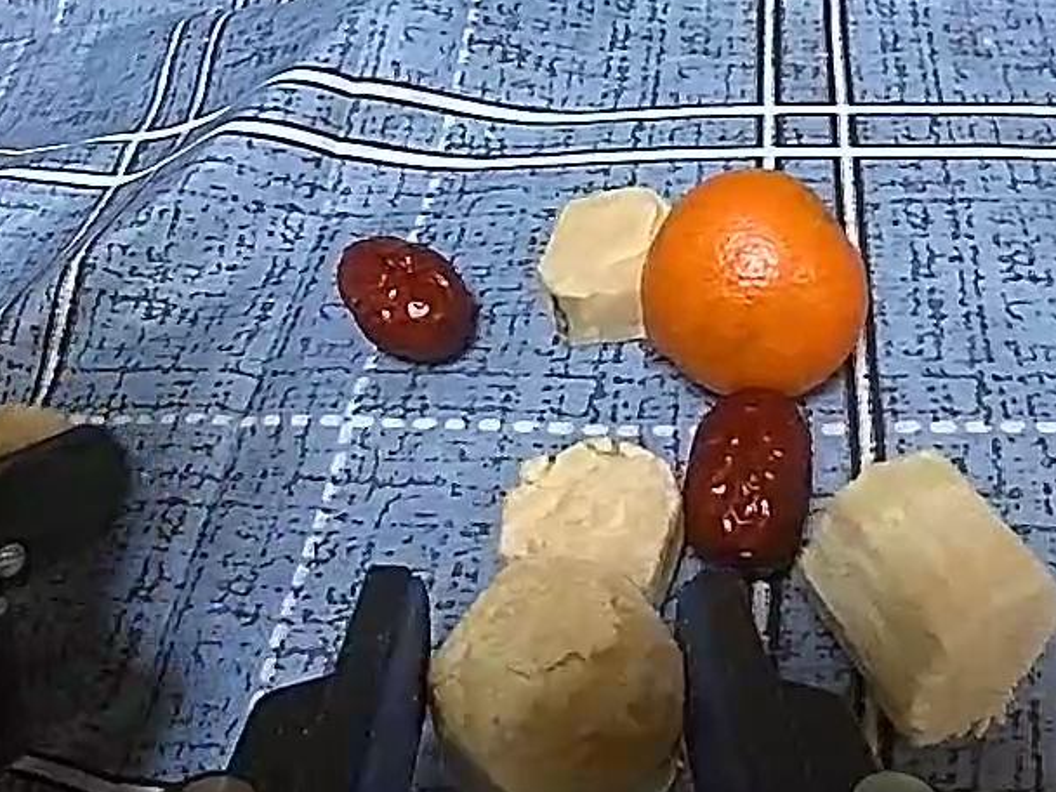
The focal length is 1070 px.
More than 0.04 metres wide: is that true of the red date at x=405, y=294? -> no
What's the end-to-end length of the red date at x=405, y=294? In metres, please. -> I'd guess 0.027 metres.
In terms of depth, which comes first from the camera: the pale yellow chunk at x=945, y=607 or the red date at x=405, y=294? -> Looks like the pale yellow chunk.
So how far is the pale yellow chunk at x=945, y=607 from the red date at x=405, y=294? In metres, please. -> ~0.104 metres
